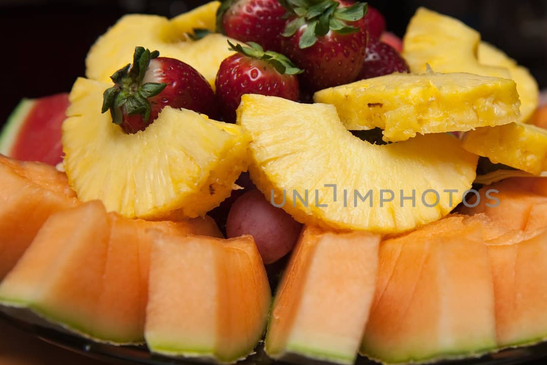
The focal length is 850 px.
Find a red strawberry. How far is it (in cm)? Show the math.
Position in the image: (155, 90)
Opposite edges: (104, 96), (208, 84)
Span in pixels = √((208 − 104)² + (96 − 84)²) = 105 px
Physical span ≈ 4.0 cm
Depth = focal length × physical span ÷ span in pixels = 850 × 4.0 ÷ 105 = 32.4 cm
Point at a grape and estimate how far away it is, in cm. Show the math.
Position in the image: (262, 225)
Opposite edges: (234, 202), (292, 248)
Span in pixels = √((292 − 234)² + (248 − 202)²) = 74 px
Physical span ≈ 2.8 cm
Depth = focal length × physical span ÷ span in pixels = 850 × 2.8 ÷ 74 = 32.2 cm
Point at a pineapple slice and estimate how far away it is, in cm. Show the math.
Position in the image: (349, 169)
Opposite edges: (237, 119), (459, 197)
Span in pixels = √((459 − 237)² + (197 − 119)²) = 235 px
Physical span ≈ 8.8 cm
Depth = focal length × physical span ÷ span in pixels = 850 × 8.8 ÷ 235 = 31.8 cm
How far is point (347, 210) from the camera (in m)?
0.31
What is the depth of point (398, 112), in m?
0.32
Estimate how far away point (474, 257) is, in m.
0.29
